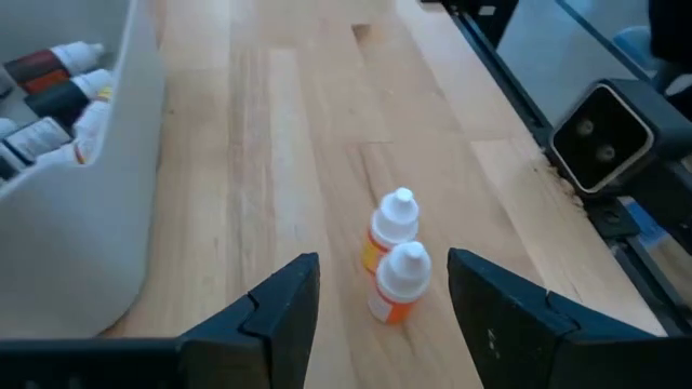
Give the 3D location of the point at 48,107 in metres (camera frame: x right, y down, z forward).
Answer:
(-0.151, -0.046, 0.174)

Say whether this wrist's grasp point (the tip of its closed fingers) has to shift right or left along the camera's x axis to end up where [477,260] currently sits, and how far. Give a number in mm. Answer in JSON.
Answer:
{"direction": "right", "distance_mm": 24}

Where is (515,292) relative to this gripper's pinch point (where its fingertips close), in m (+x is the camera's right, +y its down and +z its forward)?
(0.025, 0.001, -0.037)

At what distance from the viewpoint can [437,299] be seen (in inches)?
5.92

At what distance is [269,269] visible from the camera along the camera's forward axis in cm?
15.3

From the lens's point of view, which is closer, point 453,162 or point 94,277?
point 94,277

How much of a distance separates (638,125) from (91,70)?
28.8 centimetres

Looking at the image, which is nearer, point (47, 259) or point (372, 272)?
point (47, 259)

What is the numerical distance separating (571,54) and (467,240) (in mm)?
2067

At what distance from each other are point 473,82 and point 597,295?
6.15 inches

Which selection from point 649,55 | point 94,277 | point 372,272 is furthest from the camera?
point 649,55

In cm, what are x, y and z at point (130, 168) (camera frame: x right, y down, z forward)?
(-8.6, -1.2, 13.6)

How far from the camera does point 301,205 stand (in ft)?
0.568

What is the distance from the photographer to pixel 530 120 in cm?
22.8

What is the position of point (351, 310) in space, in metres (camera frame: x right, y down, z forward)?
(0.001, 0.047, 0.145)

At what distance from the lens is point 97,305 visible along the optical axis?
12.1 cm

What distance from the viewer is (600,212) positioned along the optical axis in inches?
7.17

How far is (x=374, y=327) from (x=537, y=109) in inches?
7.43

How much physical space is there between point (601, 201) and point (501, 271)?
13.6 centimetres

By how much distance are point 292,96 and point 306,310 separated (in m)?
0.166

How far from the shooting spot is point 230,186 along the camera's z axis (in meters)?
0.177

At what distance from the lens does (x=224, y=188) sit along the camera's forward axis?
0.577 ft

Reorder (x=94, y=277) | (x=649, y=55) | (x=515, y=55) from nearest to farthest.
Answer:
(x=94, y=277)
(x=649, y=55)
(x=515, y=55)

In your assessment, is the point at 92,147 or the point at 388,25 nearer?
the point at 92,147

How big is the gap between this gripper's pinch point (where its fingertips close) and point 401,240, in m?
0.021

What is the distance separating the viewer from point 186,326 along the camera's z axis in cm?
13.6

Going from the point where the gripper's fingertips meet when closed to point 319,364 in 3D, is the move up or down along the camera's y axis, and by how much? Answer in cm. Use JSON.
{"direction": "down", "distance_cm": 4.4}
